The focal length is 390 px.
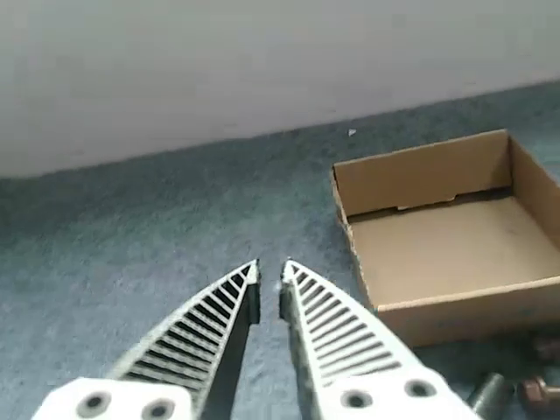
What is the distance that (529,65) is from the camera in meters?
0.46

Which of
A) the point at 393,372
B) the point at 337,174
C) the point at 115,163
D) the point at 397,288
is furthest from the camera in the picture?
the point at 115,163

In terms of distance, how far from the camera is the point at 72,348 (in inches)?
12.49

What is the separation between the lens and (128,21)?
0.42 meters

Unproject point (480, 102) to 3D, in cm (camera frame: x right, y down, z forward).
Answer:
(23.5, -12.5, 46.4)

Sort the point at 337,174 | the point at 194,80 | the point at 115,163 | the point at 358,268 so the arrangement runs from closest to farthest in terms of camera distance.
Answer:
the point at 358,268
the point at 337,174
the point at 194,80
the point at 115,163

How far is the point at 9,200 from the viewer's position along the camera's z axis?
508 mm

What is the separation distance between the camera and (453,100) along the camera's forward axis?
0.48 meters

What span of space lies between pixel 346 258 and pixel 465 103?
0.895 ft

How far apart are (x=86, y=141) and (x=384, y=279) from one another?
414 millimetres

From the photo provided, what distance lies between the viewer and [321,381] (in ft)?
0.26

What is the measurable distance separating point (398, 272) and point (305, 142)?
0.22 metres

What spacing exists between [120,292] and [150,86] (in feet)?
0.81

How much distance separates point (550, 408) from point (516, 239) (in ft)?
0.42

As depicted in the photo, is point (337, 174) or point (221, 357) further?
point (337, 174)

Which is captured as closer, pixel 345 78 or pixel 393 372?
pixel 393 372

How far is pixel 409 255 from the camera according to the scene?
317mm

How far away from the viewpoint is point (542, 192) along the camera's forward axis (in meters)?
0.30

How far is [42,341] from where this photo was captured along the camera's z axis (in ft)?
1.08

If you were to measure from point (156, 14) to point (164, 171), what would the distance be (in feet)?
0.57

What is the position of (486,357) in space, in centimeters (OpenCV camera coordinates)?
(12.9, 9.2, 24.9)

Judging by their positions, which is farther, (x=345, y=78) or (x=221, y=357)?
(x=345, y=78)

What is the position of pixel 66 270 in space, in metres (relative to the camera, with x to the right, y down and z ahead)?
(-0.209, 0.060, 0.388)
